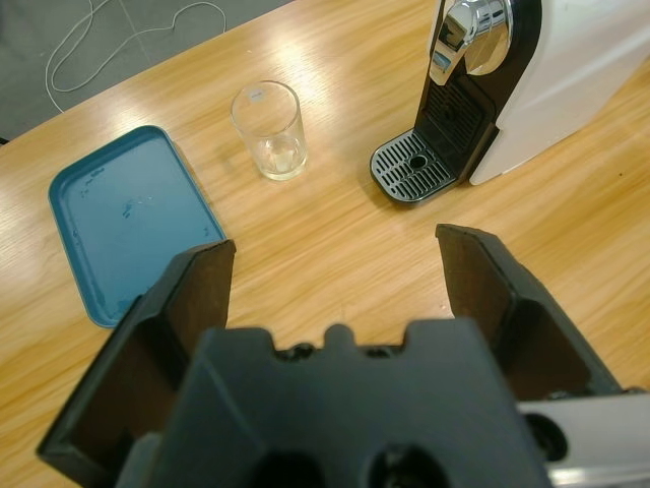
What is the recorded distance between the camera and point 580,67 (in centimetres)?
22.5

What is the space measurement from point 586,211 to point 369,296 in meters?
0.266

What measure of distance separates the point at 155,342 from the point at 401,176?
315mm

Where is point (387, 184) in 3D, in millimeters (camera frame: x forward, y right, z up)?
(339, 63, 89)

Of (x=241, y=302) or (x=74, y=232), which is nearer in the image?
(x=241, y=302)

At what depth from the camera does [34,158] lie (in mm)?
414

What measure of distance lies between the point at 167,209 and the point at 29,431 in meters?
0.280

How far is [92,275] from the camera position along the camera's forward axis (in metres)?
0.354

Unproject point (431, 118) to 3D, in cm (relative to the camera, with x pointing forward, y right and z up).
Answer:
(31.3, 10.3, 15.1)

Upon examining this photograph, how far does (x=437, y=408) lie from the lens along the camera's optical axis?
4.4cm

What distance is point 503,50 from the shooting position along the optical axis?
20.1 centimetres

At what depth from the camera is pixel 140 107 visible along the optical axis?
1.399 ft

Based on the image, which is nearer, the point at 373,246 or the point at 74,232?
the point at 373,246

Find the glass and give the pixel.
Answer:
(277, 153)

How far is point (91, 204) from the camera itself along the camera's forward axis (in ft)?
1.256

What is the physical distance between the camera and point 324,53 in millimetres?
435

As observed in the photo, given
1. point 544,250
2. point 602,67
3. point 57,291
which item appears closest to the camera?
point 602,67

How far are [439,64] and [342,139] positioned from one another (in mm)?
177
